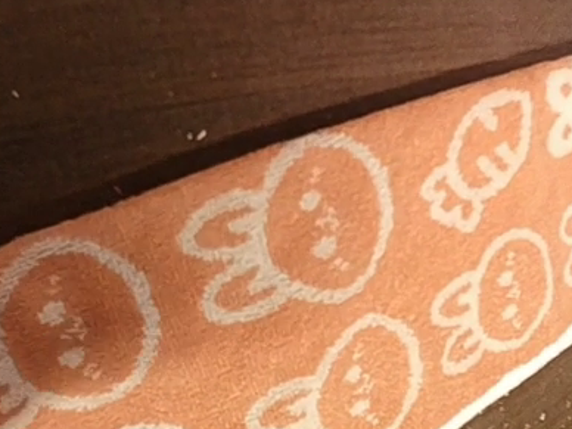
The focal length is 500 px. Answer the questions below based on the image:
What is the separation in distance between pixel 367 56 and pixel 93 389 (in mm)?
136

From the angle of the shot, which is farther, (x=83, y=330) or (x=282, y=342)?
(x=282, y=342)

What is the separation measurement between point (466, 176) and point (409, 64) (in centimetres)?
4.5

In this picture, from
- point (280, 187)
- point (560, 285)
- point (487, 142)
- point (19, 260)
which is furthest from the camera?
point (560, 285)

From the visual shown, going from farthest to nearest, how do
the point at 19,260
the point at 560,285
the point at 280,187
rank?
the point at 560,285
the point at 280,187
the point at 19,260

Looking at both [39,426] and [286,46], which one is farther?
[286,46]

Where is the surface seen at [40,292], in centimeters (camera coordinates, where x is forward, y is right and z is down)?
(11.6, -6.3, 2.1)

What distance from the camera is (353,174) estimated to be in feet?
0.493

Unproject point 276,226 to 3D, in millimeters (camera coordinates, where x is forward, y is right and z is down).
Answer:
(142, -3, 3)

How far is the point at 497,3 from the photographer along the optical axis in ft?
0.618

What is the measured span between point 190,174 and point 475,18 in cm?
13.3

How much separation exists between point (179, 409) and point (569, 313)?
177mm

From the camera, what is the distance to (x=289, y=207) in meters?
0.143

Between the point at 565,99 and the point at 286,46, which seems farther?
the point at 565,99

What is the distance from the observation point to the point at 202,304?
135mm

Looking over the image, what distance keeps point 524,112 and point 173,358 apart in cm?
15.5

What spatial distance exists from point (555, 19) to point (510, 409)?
0.598 ft

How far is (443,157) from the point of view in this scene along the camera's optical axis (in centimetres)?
16.3

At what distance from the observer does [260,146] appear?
149 millimetres

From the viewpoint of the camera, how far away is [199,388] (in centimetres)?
13.6

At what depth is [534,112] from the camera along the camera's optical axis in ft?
0.592

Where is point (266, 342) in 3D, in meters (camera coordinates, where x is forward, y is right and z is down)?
(0.144, -0.006, 0.038)

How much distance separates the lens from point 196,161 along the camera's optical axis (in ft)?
0.465
